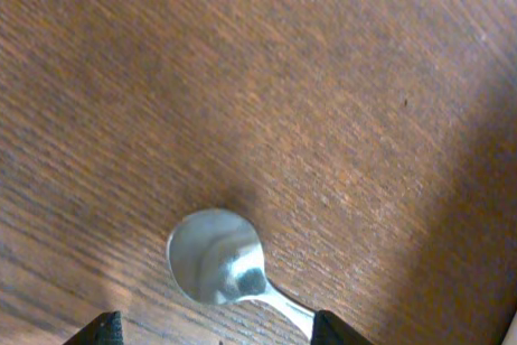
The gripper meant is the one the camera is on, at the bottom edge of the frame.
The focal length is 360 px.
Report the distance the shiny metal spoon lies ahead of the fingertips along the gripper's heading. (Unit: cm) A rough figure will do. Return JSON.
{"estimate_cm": 2}
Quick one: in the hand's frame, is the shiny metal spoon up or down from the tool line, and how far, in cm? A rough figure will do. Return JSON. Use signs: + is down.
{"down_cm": -1}
